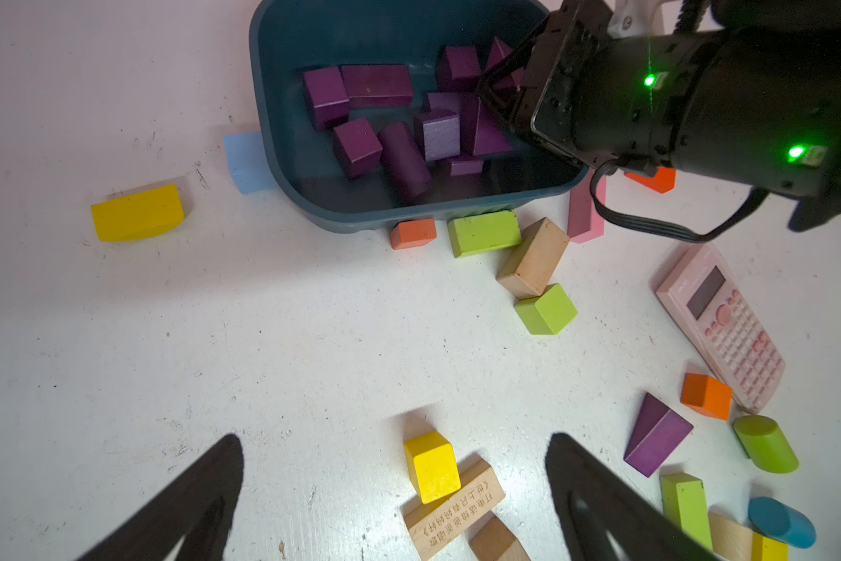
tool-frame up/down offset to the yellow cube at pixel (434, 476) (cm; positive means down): 12.1
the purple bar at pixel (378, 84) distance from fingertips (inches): 10.4
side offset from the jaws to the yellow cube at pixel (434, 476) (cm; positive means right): 2.8
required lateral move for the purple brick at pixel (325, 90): left
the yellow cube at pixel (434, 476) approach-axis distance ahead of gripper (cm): 7.0
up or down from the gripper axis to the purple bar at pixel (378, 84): up
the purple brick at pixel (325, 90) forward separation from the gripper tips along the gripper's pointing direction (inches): 8.3
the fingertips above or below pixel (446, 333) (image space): below
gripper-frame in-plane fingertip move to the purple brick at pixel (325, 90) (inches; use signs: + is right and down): [-2.0, -3.9]
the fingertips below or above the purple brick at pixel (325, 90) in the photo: below
